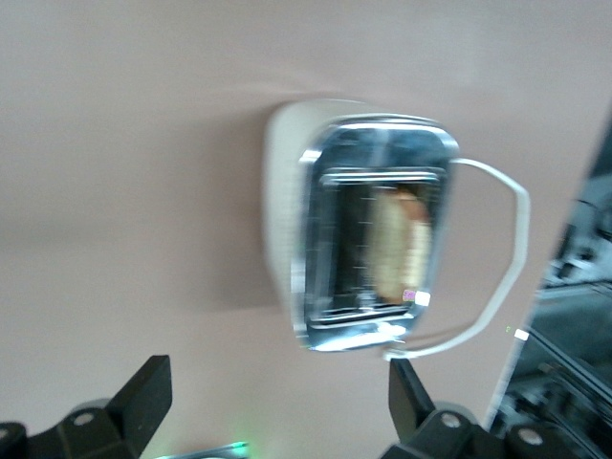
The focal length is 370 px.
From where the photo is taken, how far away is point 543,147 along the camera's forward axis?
1.955 feet

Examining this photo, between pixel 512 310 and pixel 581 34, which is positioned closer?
pixel 581 34

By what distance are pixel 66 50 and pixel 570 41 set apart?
2.144 ft

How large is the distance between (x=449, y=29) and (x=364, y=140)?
0.28m

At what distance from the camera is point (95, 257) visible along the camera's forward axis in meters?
0.47

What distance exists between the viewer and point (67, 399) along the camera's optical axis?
0.53 meters

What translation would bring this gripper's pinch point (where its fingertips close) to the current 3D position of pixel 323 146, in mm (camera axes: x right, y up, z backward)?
(23, 129, -142)

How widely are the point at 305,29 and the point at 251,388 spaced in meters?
0.55

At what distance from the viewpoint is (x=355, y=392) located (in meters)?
0.70

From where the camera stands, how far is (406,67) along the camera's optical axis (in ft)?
1.58

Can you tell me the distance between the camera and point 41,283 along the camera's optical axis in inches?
18.07

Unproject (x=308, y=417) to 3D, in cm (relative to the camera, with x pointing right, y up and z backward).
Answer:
(0.0, -35.2, -69.6)

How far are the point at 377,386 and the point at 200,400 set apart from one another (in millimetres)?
331

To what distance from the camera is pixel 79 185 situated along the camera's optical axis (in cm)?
42.7

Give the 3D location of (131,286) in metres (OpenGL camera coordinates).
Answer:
(-0.238, -0.074, -0.494)

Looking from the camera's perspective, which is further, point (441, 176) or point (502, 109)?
point (502, 109)

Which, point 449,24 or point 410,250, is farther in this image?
point 449,24

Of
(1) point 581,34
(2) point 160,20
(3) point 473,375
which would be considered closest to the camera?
(2) point 160,20

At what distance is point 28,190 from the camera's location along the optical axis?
41.4 centimetres

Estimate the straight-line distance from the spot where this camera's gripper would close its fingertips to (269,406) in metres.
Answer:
0.56

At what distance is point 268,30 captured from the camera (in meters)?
0.42

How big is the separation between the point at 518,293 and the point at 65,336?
77.7 centimetres

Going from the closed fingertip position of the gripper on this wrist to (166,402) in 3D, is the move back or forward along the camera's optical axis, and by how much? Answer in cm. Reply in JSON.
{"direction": "back", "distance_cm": 1.9}

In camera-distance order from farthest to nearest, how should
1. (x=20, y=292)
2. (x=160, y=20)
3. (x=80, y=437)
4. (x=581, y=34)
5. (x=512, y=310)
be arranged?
(x=512, y=310)
(x=581, y=34)
(x=20, y=292)
(x=160, y=20)
(x=80, y=437)

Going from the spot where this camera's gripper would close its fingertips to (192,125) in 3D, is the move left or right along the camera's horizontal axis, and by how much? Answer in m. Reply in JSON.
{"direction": "left", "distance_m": 0.126}

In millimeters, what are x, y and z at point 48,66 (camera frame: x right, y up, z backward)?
(-266, 169, -375)

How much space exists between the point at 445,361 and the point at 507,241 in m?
0.27
